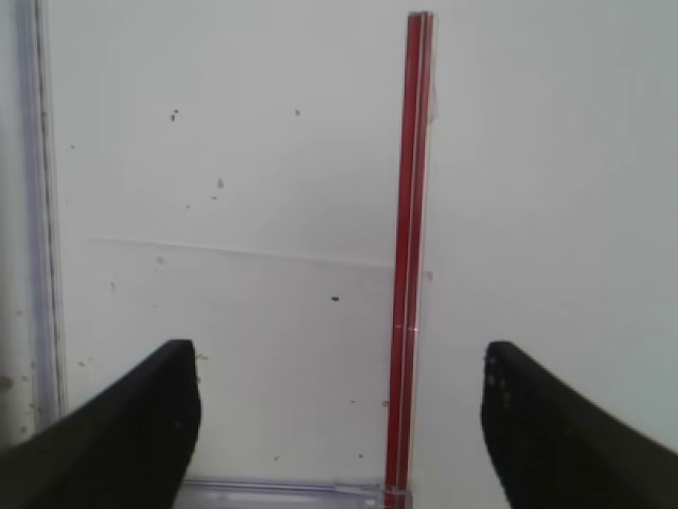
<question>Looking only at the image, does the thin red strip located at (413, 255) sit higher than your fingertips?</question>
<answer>Yes.</answer>
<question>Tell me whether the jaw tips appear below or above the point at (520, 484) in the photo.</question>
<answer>In the photo, the jaw tips are above the point at (520, 484).</answer>
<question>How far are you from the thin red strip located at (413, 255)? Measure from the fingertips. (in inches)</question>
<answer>I estimate 4.6 inches.</answer>
